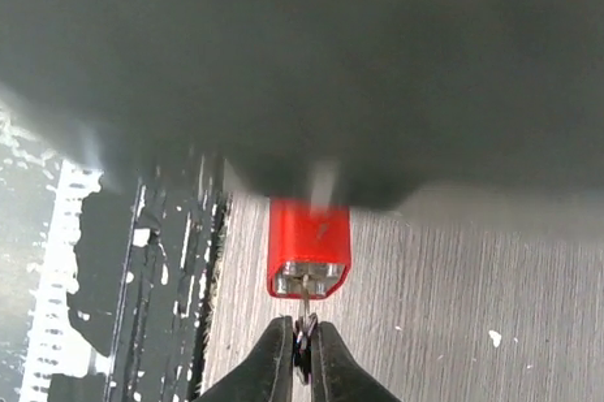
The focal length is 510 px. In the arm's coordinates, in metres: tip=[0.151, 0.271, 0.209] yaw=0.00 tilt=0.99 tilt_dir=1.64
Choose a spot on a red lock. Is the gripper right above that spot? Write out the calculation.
Red lock: at (309, 246)
Going straight down, the gripper lands at: (336, 318)
Error right in the image ≈ 0.006 m, after correcting for the viewing angle (in raw pixels, the point is left of the landing spot)
Error up in the image ≈ 0.015 m
Image right, in the arm's axes = (cos(yaw), sin(yaw)) = (cos(0.00), sin(0.00)) = (1.000, 0.000)
Image up, in the arm's axes = (-sin(yaw), cos(yaw)) = (0.000, 1.000)
Move = error right · image right + error up · image up = 0.006 · (1.000, 0.000) + 0.015 · (0.000, 1.000) = (0.006, 0.015) m
Goal = tip + move = (0.151, 0.271) + (0.006, 0.015) = (0.157, 0.286) m
Distance to move = √(0.006² + 0.015²) = 0.016 m
Lined up (within 0.02 m)? 0.016 < 0.02, so yes
